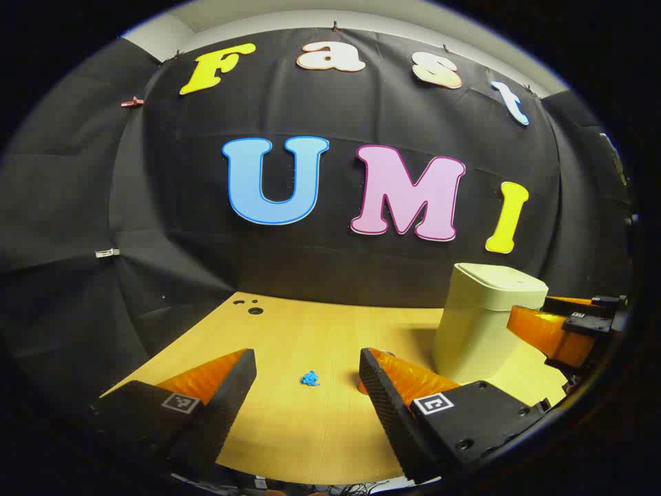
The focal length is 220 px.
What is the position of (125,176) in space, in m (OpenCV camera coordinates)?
(-0.724, -0.312, 0.496)

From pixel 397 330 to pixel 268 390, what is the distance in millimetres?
469

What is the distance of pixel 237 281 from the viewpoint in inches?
31.93

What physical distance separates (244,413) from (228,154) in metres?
0.822

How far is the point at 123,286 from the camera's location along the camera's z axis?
51.0 centimetres

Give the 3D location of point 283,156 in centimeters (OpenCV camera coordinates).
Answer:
(-14.1, -33.3, 63.2)

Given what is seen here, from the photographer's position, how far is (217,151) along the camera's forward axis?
619 millimetres

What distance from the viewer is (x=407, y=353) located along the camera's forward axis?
538 mm

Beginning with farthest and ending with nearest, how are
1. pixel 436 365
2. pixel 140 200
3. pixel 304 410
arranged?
pixel 140 200 > pixel 436 365 > pixel 304 410

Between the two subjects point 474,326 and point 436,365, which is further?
point 436,365

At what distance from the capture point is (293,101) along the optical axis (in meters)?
0.570

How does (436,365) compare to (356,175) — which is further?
(356,175)

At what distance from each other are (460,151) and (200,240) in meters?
0.989

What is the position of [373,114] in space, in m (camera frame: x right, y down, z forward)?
(0.153, -0.485, 0.578)

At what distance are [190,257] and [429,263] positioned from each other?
2.940 feet

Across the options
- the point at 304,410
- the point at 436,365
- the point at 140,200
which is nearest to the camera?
the point at 304,410

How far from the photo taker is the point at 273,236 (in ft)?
2.366

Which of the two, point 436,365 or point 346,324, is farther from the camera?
point 346,324

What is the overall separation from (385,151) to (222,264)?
72.4 cm

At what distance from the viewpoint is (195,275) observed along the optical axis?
2.433 ft

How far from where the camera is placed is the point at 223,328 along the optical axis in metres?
0.583

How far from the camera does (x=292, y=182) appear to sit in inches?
25.84

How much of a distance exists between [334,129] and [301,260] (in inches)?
19.81
